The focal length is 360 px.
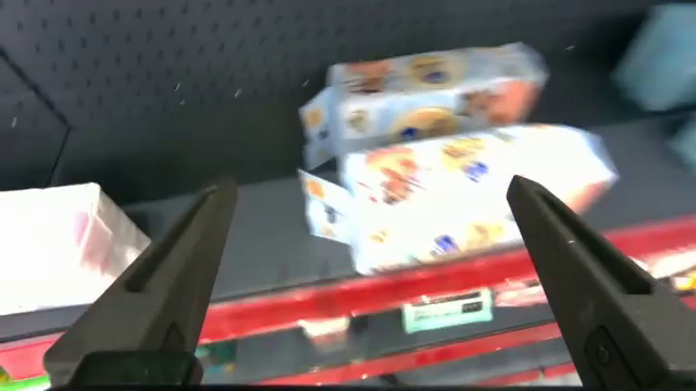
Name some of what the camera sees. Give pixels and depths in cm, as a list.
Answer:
- white pack (54, 244): 26.8 cm

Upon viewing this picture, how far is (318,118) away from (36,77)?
376 millimetres

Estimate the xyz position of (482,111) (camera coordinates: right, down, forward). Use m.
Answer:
(0.143, -0.095, 0.384)

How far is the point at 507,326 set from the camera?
68.9cm

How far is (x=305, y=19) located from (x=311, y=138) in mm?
182

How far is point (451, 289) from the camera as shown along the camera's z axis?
1.220ft

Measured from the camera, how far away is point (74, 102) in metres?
0.477

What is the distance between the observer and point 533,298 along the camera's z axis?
70.1 cm

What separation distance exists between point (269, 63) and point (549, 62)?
16.30 inches

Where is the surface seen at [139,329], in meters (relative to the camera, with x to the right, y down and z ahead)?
(-0.042, 0.026, 0.071)

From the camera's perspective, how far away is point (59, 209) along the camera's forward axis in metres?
0.285

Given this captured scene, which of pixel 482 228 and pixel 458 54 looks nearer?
pixel 482 228

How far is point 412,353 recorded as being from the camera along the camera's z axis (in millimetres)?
666

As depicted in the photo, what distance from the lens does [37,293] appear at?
29.2cm

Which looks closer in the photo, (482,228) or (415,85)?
(482,228)

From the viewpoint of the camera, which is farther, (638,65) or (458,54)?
(638,65)

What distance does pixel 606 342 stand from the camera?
0.078m

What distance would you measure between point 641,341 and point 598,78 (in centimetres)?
56.6
